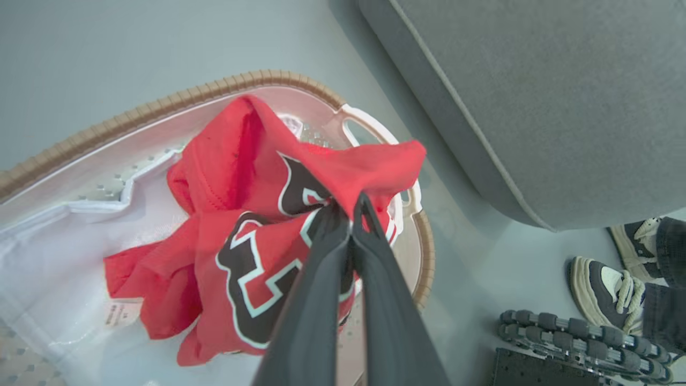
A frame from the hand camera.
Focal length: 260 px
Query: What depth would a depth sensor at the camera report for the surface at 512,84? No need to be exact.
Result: Around 12 inches
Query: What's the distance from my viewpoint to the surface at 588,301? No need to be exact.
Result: Around 21 inches
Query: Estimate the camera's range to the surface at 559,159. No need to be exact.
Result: Around 12 inches
